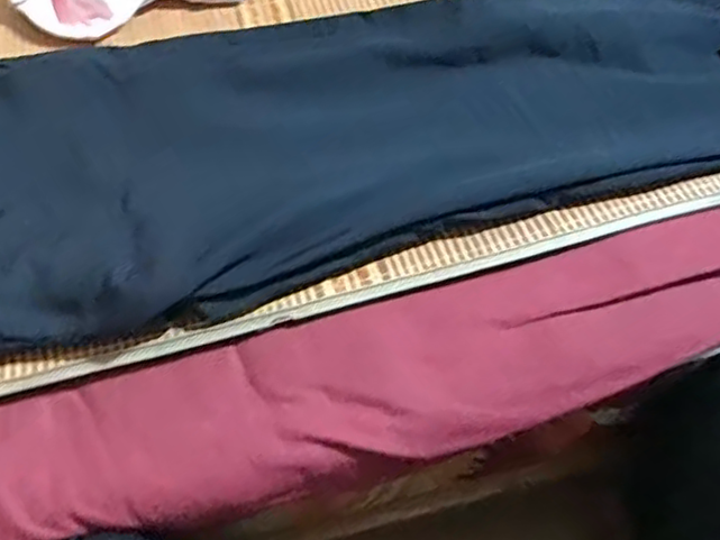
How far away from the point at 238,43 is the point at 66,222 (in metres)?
0.196

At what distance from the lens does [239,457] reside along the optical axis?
0.474 metres

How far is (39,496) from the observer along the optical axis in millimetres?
460

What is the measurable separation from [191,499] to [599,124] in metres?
0.392

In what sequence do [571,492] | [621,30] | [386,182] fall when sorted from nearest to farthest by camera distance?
[386,182] < [621,30] < [571,492]

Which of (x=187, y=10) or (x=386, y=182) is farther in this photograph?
(x=187, y=10)

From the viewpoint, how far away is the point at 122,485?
0.464 metres

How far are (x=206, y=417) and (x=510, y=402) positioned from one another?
19.7 centimetres

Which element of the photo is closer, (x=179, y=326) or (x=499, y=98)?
(x=179, y=326)

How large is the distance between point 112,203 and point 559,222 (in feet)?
1.055

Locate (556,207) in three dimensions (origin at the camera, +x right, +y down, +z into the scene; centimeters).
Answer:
(13.9, -4.7, 54.0)

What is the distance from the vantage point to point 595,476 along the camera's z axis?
2.115 ft

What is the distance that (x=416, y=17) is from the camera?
0.572 m

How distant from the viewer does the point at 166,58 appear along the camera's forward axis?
56.7cm

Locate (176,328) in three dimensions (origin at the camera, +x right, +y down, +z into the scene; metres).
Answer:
(-0.124, 0.038, 0.495)

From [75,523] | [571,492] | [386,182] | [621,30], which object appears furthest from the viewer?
[571,492]

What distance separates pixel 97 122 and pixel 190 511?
0.293 metres

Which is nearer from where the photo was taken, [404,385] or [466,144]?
[404,385]

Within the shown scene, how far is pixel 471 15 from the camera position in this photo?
0.575 metres

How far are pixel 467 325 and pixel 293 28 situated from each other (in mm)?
271

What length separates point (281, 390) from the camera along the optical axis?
0.495 m

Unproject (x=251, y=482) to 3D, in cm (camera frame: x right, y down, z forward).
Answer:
(-6.9, 12.9, 47.5)

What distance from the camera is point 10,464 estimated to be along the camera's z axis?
1.530 ft
